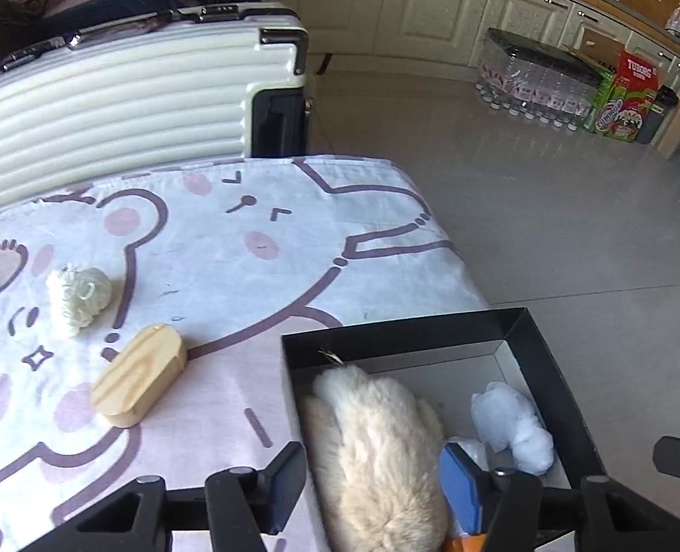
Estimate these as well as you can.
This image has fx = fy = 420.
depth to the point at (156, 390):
299 mm
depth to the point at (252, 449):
285 mm
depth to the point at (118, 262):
403 mm
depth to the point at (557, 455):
274 mm
